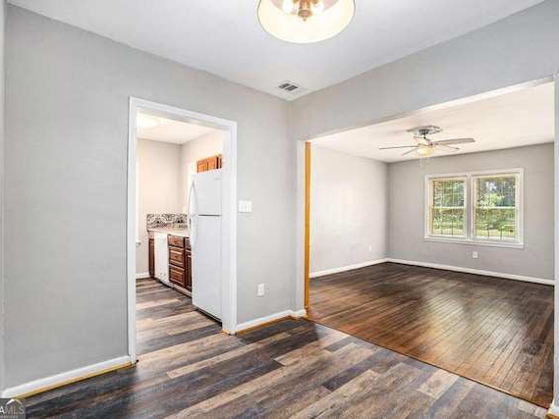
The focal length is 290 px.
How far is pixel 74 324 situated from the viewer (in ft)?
7.11

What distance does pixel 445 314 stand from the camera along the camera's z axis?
373 centimetres

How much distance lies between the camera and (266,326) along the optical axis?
3303 mm

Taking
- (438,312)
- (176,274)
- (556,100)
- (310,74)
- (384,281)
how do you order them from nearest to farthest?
(556,100) < (310,74) < (438,312) < (176,274) < (384,281)

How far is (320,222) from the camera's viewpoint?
5.98 meters

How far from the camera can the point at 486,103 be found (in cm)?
347

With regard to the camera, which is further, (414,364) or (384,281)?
(384,281)

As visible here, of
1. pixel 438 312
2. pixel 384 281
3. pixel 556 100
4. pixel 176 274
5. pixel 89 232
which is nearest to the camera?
pixel 556 100

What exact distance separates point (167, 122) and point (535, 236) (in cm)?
691

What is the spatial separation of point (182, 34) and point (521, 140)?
5.82 meters

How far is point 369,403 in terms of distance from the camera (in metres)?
1.98

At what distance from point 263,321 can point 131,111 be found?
2.52m

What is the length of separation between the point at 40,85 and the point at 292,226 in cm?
265

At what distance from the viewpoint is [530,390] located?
2133mm

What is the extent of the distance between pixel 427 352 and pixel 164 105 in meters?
3.28

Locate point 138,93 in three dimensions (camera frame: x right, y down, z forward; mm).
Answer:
(-1201, -983, 2476)

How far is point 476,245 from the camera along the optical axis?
244 inches

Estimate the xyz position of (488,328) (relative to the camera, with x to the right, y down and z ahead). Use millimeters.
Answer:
(2350, 1336, 3313)

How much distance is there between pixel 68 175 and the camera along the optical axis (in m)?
2.16

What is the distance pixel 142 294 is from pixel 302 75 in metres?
3.78

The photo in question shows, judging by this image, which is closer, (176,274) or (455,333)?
(455,333)

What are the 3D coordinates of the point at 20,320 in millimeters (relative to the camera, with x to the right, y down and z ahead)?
(-1749, 749, 1961)
